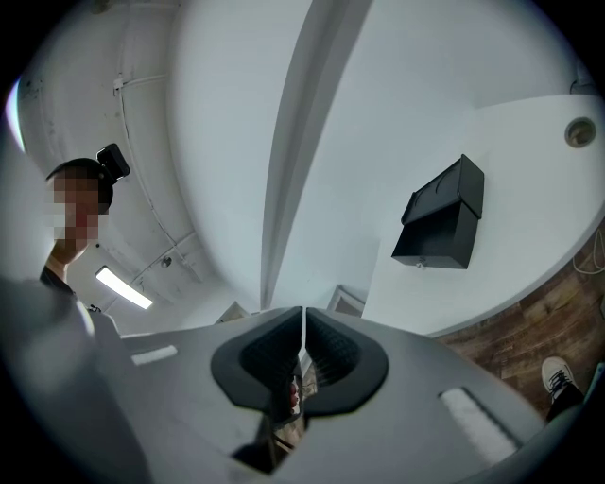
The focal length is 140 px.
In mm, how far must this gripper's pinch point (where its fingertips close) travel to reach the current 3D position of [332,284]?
1200

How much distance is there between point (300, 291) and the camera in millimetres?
1642

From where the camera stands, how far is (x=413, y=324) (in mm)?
239

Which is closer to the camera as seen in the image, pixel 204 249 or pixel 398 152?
pixel 398 152

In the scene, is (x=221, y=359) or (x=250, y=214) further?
(x=250, y=214)

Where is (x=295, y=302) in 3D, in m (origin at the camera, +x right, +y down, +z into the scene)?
(-0.128, 0.896, 1.938)

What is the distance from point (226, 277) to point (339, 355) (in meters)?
3.43

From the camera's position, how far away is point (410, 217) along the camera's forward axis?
375 mm

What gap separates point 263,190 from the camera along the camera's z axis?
0.80 m

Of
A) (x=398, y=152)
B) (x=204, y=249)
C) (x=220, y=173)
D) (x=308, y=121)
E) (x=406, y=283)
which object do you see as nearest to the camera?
(x=406, y=283)

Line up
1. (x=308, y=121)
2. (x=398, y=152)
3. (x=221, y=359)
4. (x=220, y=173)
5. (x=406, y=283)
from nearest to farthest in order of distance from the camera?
1. (x=221, y=359)
2. (x=406, y=283)
3. (x=398, y=152)
4. (x=308, y=121)
5. (x=220, y=173)

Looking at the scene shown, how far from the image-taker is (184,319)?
2663 millimetres

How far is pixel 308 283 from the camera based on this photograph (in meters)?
1.42

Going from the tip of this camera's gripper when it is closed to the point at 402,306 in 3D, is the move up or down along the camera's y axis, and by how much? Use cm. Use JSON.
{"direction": "down", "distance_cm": 12.0}

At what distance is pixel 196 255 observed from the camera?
2.71 meters

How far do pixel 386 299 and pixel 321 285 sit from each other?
0.97 m

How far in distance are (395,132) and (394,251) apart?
0.48 m

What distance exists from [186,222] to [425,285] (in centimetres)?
306.5

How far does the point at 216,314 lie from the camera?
2.92 m

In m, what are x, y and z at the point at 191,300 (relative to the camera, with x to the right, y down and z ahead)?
(-2.916, 1.547, 2.961)

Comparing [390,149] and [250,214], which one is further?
[250,214]

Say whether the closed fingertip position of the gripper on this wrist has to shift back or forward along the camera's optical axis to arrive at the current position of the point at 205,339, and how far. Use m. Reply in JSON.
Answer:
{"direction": "back", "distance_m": 0.055}

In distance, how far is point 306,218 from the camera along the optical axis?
0.96 m

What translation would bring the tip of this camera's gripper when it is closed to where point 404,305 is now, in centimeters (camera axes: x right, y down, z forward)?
(26.3, 11.6, 19.8)

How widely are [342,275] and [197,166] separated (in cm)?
164.1

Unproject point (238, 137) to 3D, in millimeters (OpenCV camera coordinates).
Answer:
(-366, -574, 654)

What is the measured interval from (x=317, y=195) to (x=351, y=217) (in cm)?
23.7
